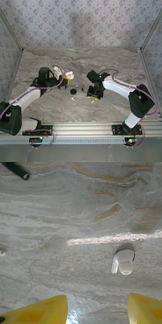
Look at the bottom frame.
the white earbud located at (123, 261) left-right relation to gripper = right
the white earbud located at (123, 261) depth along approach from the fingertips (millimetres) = 42
